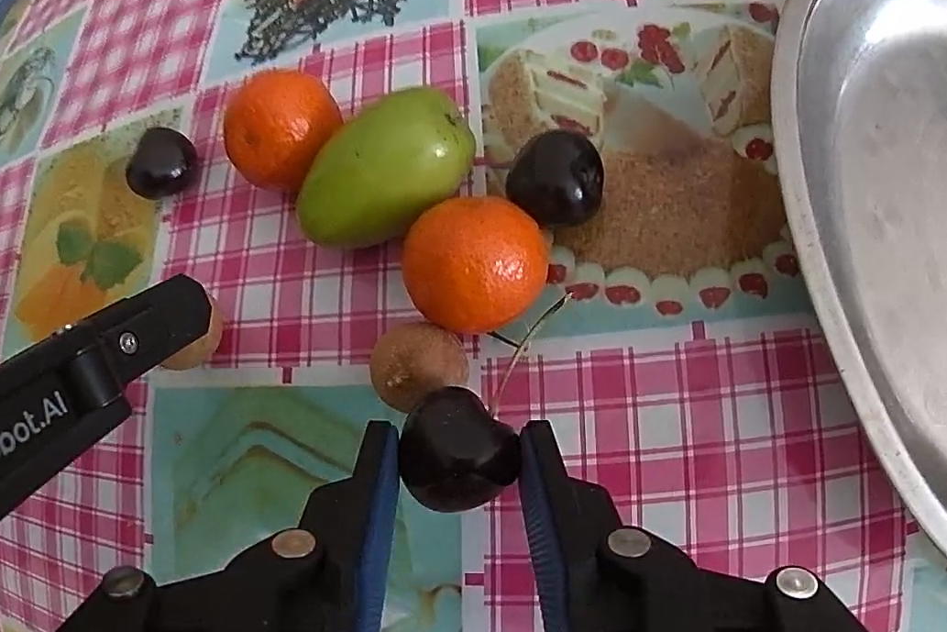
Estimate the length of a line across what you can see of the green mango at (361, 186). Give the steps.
Real size ~ 5.8 cm
Edge pixels: (303, 232), (461, 111)
Size in pixels = sqrt((461 - 303)**2 + (232 - 111)**2) = 199 px
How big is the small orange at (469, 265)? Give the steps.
Real size ~ 3.6 cm
Edge pixels: (402, 265), (546, 265)
Size in pixels = 546 - 402 = 144 px
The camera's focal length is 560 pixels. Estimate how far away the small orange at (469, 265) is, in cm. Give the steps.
Distance from the camera = focal length * real size / size in pixels = 560 * 3.6 / 144 = 14.0 cm
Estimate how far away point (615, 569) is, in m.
0.07
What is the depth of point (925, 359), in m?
0.12
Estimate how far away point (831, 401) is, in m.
0.13
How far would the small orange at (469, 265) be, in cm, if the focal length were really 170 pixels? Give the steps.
Distance from the camera = focal length * real size / size in pixels = 170 * 3.6 / 144 = 4.2 cm
